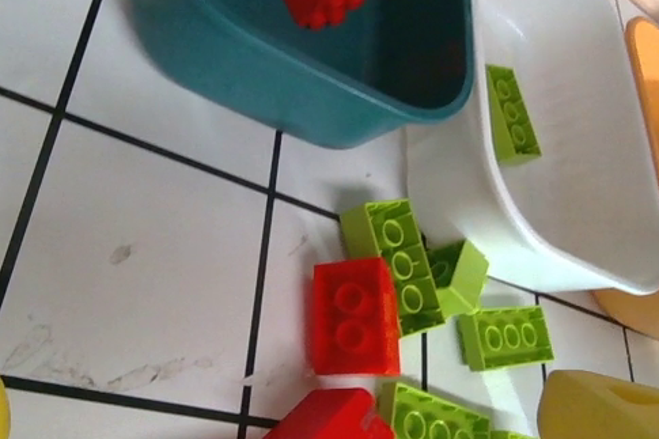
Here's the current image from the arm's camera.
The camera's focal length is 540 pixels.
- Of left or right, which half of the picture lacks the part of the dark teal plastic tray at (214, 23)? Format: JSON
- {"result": "right"}
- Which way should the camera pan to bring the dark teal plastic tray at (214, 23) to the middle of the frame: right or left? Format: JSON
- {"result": "left"}
